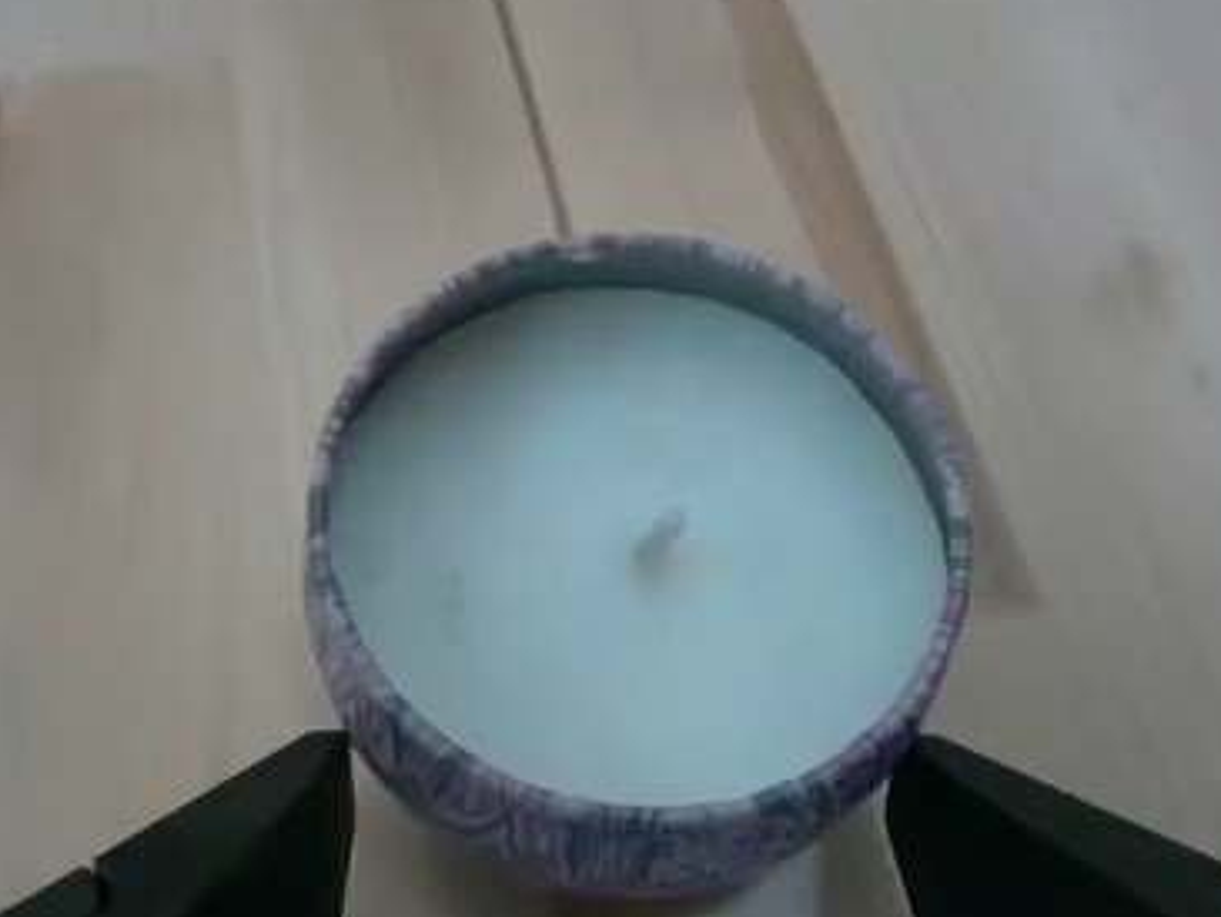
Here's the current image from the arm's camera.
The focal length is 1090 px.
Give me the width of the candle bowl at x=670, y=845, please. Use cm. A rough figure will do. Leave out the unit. 6
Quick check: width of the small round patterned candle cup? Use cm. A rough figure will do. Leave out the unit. 6
